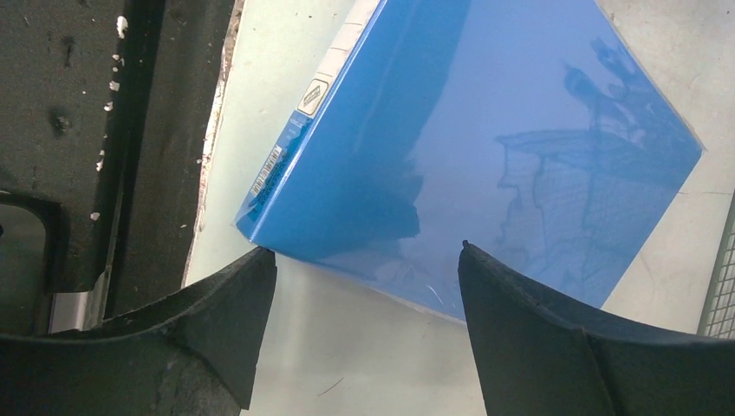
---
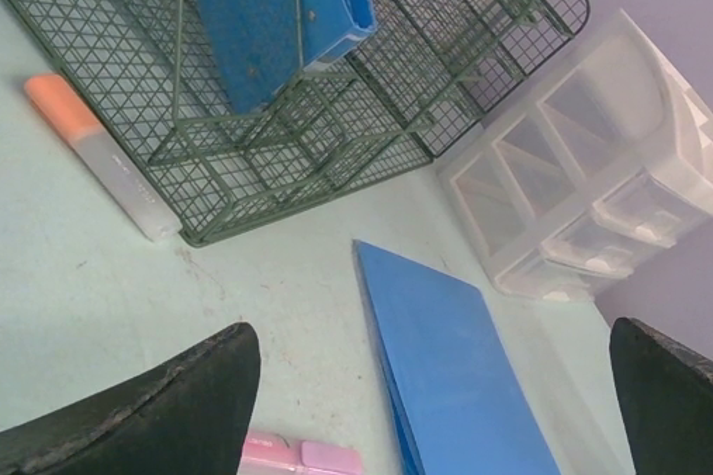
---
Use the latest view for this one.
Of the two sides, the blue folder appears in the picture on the right.
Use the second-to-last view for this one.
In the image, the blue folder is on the right.
